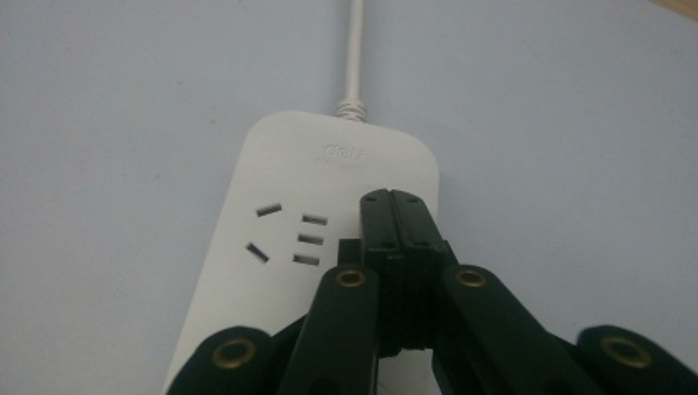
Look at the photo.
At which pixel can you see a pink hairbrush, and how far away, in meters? Can't see any pink hairbrush.
Could you estimate how far the strip at pixel column 330, row 165 is from the camera? ~0.125 m.
